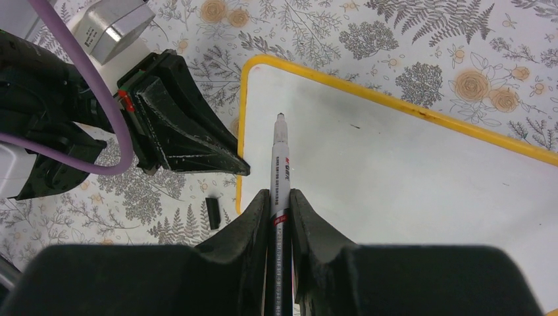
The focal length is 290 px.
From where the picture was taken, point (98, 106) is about 25 centimeters away.
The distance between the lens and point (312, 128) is 22 centimeters.
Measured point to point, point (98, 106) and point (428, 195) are 29 centimeters apart.
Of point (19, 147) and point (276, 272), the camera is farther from point (19, 147).
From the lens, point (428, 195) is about 21 centimeters away.
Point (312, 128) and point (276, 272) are 14 centimeters apart.
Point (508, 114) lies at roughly 34 centimeters from the camera.
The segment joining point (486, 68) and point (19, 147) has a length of 49 centimeters.
